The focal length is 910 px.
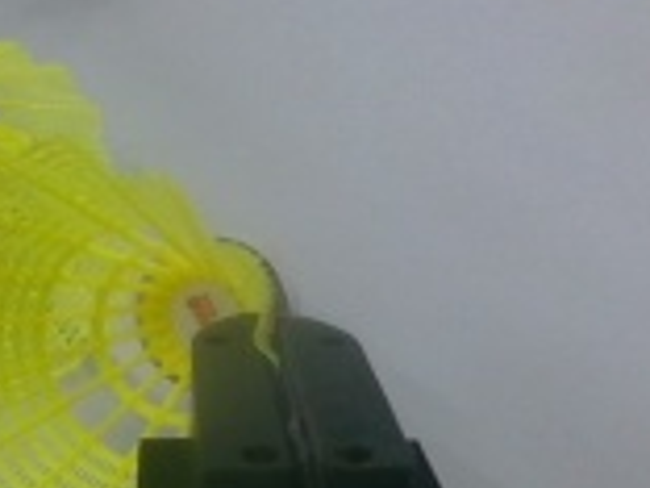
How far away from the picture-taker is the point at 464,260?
24.0cm

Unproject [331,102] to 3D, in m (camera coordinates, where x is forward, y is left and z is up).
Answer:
(0.285, -0.001, 0.043)

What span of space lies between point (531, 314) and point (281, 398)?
0.466ft

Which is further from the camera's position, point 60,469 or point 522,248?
point 522,248

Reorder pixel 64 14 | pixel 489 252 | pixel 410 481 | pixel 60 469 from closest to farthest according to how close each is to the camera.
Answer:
pixel 410 481 < pixel 60 469 < pixel 489 252 < pixel 64 14

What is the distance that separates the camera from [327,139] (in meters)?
0.271

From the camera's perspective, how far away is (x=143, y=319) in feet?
0.562

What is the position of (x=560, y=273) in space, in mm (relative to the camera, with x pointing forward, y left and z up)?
(241, -58, -8)

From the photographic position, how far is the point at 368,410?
0.092 m

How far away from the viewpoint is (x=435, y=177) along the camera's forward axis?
0.264m

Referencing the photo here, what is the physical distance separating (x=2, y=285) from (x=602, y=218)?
0.164 metres

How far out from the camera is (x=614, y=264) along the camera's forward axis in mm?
246

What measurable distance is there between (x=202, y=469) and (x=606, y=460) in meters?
0.139

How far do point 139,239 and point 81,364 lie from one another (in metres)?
0.027

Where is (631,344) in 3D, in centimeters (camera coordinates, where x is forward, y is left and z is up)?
(22.6, -7.1, -2.4)

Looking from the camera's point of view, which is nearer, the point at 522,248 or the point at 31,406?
the point at 31,406

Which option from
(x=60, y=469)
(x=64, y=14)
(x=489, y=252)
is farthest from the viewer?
(x=64, y=14)

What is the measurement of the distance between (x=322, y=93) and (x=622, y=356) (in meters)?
0.120

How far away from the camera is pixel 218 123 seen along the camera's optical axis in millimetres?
270

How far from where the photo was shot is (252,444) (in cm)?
8.6

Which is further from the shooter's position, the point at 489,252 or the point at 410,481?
the point at 489,252

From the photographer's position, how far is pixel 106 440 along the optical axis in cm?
16.6

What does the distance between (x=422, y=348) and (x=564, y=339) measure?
0.035m
